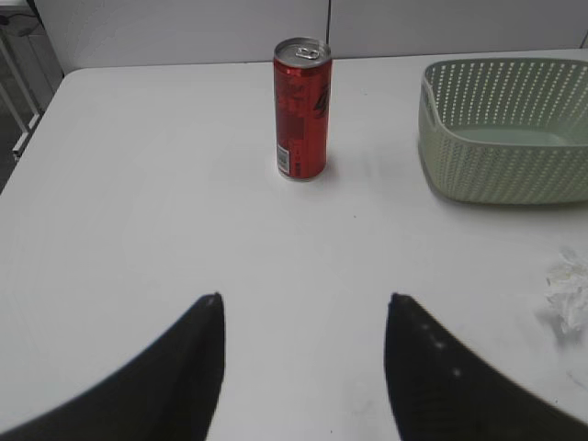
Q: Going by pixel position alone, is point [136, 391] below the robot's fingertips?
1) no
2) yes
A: 2) yes
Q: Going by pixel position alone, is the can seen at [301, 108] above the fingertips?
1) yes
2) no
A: 1) yes
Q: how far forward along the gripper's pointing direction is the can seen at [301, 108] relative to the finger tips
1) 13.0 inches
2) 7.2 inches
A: 1) 13.0 inches
